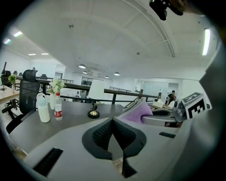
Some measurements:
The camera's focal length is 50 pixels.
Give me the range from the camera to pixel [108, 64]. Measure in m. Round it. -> 4.87 m.
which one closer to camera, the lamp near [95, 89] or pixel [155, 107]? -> The lamp near [95, 89].
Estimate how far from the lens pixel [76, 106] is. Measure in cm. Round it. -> 61 cm.
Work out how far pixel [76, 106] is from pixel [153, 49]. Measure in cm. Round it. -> 407 cm.
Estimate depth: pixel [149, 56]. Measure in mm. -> 2855 mm.
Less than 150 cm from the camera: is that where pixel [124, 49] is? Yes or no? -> No.
